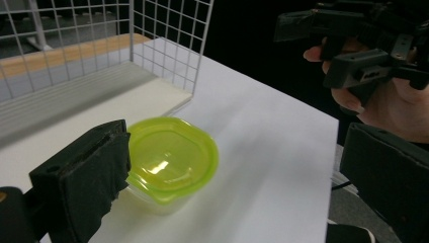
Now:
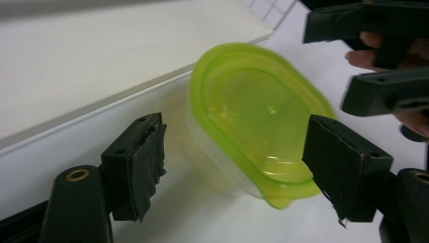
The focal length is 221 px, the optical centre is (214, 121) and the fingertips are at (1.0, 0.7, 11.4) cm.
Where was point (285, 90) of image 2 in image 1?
[182, 137]
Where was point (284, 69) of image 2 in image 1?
[179, 124]
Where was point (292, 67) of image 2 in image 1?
[184, 122]
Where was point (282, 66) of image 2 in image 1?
[177, 123]
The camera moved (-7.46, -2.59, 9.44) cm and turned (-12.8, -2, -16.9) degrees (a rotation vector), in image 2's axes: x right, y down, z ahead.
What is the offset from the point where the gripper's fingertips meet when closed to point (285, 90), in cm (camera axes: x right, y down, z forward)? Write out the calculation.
Match in image 1: (182, 137)
Lens distortion: small
With the camera's turn undone = (182, 137) rotated by (12.8, 2, 16.9) degrees = (193, 79)
Parallax in x = 193 − 285 = -92 px
Pixels from centre = 193 − 214 = -21 px
Depth = (focal length × move right − pixels from centre × move ahead) / parallax = (221 × (-7.46) − (-21) × 9.44) / (-92) = (-1648.66 − (-198.24)) / (-92) = -1450.42 / (-92) = 15.8 cm
Right of the camera = (x − centre x) × depth / focal length = (285 − 214) × 15.8 / 221 = 5.1 cm
Down from the camera = (y − centre y) × depth / focal length = (90 − 121) × 15.8 / 221 = -2.2 cm
From the fingertips = (right, down, depth) − fingertips = (5.1, -2.2, 15.8) − (1.0, 0.7, 11.4) = (4.1, -2.9, 4.4) cm
If I closed now, would that point be between the fingertips? no
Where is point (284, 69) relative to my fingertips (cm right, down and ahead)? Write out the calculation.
Match in image 1: (179, 124)
Lens distortion: small
With the camera's turn undone = (179, 124) rotated by (12.8, 2, 16.9) degrees = (194, 65)
Parallax in x = 194 − 284 = -90 px
Pixels from centre = 194 − 214 = -20 px
Depth = (focal length × move right − pixels from centre × move ahead) / parallax = (221 × (-7.46) − (-20) × 9.44) / (-90) = (-1648.66 − (-188.8)) / (-90) = -1459.86 / (-90) = 16.2 cm
Right of the camera = (x − centre x) × depth / focal length = (284 − 214) × 16.2 / 221 = 5.1 cm
Down from the camera = (y − centre y) × depth / focal length = (69 − 121) × 16.2 / 221 = -3.8 cm
From the fingertips = (right, down, depth) − fingertips = (5.1, -3.8, 16.2) − (1.0, 0.7, 11.4) = (4.1, -4.5, 4.8) cm
If I closed now, would that point be between the fingertips? no
